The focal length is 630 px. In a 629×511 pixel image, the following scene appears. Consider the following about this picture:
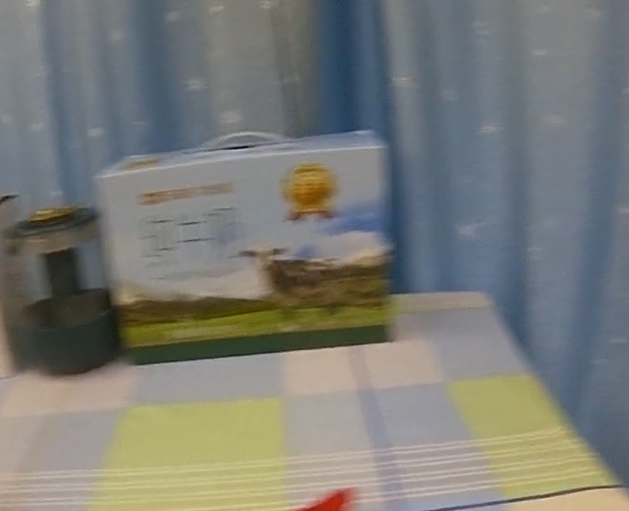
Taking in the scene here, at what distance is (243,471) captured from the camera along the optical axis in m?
0.464

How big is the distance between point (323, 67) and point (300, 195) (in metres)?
0.241

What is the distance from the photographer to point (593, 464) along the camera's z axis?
43.3cm

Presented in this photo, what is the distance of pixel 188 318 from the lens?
2.108ft

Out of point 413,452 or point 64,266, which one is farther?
point 64,266

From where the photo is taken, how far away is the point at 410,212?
0.801 m

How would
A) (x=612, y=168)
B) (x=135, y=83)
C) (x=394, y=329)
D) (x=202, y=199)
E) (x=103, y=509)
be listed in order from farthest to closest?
(x=135, y=83) > (x=612, y=168) > (x=394, y=329) > (x=202, y=199) > (x=103, y=509)

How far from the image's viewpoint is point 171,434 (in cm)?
51.8

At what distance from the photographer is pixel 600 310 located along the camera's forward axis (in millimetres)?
799

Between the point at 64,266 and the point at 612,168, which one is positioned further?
the point at 612,168

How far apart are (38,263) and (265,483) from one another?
360 millimetres

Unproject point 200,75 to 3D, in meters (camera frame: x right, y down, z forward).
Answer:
(-0.159, -0.265, 0.898)

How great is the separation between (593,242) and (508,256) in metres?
0.113

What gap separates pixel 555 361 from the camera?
82.1 cm

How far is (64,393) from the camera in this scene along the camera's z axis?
0.604m

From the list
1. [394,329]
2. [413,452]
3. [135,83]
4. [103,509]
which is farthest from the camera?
[135,83]

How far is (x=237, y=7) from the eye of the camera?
28.59 inches

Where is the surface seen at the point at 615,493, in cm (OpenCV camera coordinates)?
(21.7, 16.0, 40.2)

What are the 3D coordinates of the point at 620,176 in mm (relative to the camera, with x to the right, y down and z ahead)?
(375, -114, 740)

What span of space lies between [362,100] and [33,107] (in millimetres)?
500

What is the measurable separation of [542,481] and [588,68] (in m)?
0.510

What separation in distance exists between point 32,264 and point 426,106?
1.574ft
